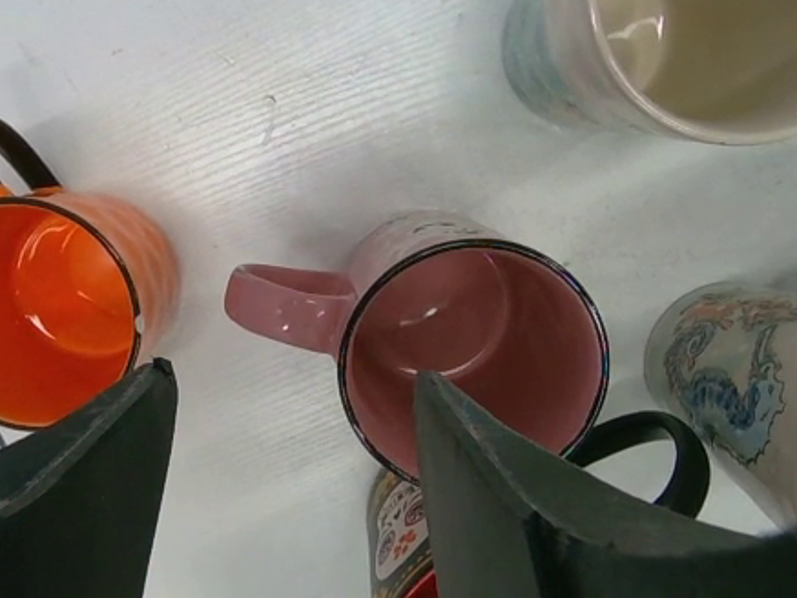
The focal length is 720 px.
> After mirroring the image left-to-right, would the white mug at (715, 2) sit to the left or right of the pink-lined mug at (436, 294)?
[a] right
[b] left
[b] left
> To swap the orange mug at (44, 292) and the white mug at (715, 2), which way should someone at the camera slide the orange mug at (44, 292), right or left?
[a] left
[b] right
[b] right
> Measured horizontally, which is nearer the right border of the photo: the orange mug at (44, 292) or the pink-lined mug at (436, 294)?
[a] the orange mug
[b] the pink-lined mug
[b] the pink-lined mug
